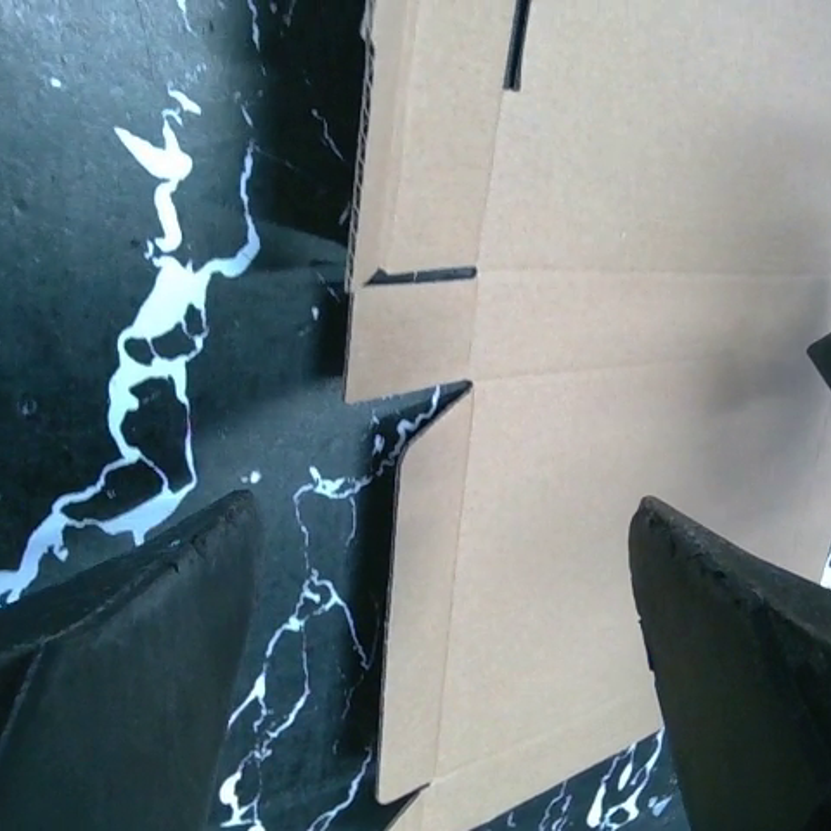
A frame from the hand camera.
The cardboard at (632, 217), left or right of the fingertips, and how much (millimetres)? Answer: Right: 52 mm.
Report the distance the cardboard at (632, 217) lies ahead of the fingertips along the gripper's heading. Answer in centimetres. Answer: 9.4 cm.
